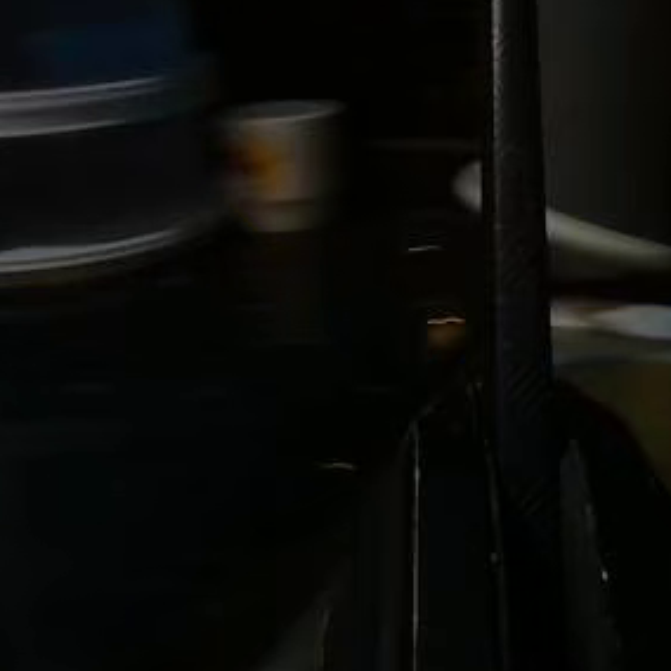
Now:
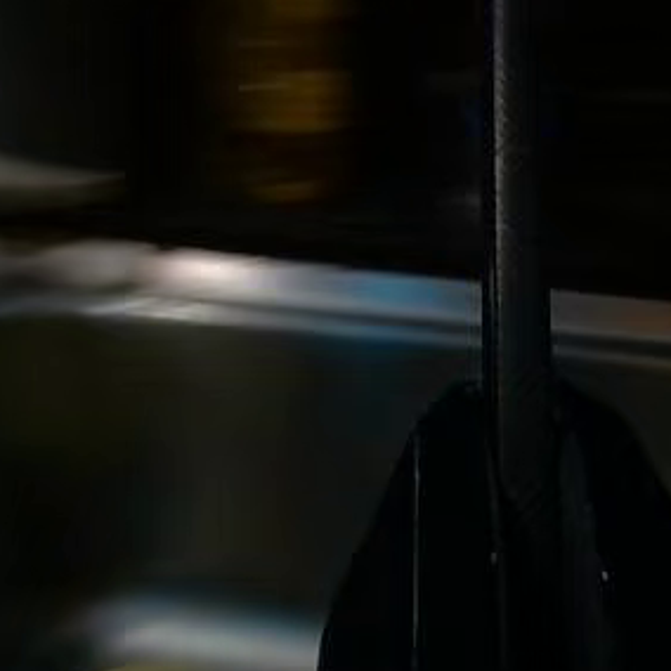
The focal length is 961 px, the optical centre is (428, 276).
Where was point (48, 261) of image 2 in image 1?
[610, 316]
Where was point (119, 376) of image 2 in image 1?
[669, 413]
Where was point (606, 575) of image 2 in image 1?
on the gripper
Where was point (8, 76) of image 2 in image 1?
[600, 168]
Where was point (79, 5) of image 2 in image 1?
[657, 113]
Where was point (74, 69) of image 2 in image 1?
[647, 162]
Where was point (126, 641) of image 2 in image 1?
hidden
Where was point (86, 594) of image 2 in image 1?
hidden
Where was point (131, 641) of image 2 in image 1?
hidden
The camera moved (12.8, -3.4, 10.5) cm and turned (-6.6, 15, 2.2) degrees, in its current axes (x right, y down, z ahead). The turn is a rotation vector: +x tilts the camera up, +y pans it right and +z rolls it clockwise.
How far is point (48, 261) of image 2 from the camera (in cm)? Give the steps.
Same point in image 1: (610, 316)
Lens distortion: small
With the camera's turn undone = (610, 316) rotated by (6.6, -15, -2.2) degrees = (355, 203)
Shift in x = 355 - 48 = 307 px
Pixels from centre = 355 - 428 = -73 px
Depth = (focal length * move right - pixels from centre * move ahead) / shift = (961 * 12.8 - (-73) * 10.5) / 307 = (12300.8 - (-766.5)) / 307 = 13067.3 / 307 = 42.6 cm
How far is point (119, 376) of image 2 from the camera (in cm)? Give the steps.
Same point in image 1: (669, 413)
Lens distortion: small
With the camera's turn undone = (669, 413) rotated by (6.6, -15, -2.2) degrees = (414, 294)
Shift in x = 414 - 119 = 295 px
Pixels from centre = 414 - 428 = -14 px
Depth = (focal length * move right - pixels from centre * move ahead) / shift = (961 * 12.8 - (-14) * 10.5) / 295 = (12300.8 - (-147)) / 295 = 12447.8 / 295 = 42.2 cm
